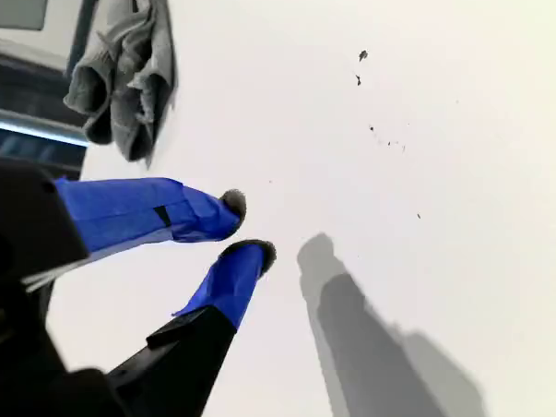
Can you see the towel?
Yes
